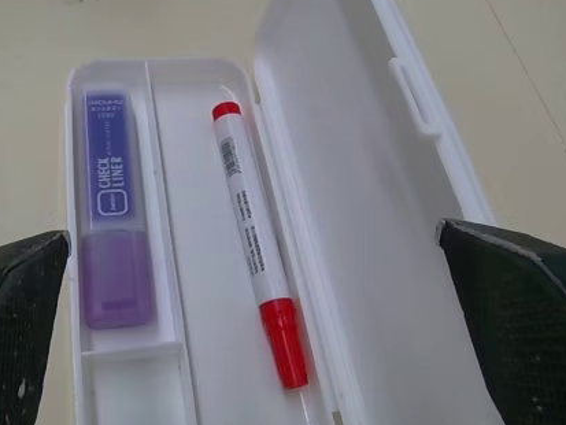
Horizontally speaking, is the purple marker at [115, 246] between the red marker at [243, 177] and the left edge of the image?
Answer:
Yes
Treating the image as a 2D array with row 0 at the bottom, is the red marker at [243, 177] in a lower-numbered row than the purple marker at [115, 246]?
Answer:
No
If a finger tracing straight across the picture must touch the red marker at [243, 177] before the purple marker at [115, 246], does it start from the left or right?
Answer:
Right
